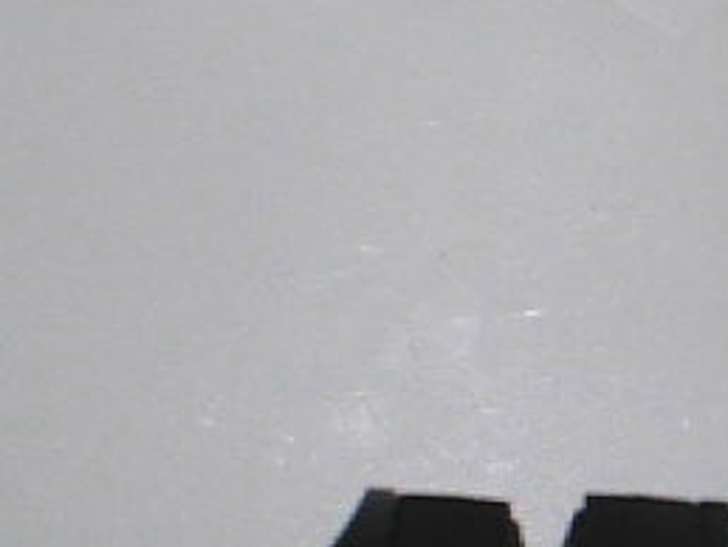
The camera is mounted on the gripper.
From where the picture was taken, the spot at pixel (229, 413) is about 45.0 centimetres away.
From the lens, the spot at pixel (565, 195) is about 50.7 centimetres away.
The distance between the lens and the spot at pixel (334, 410) is 44.7 centimetres.
The camera is separated from the spot at pixel (150, 162) by 53.7 centimetres.
The spot at pixel (1, 9) sits 61.0 centimetres from the camera.
Going straight from the spot at pixel (334, 410) to the spot at pixel (1, 9) covers 26.5 centimetres.
The estimated distance from the spot at pixel (399, 94) to the spot at pixel (229, 413) is 16.6 centimetres.
From the lens, the spot at pixel (210, 289) is about 48.8 centimetres away.
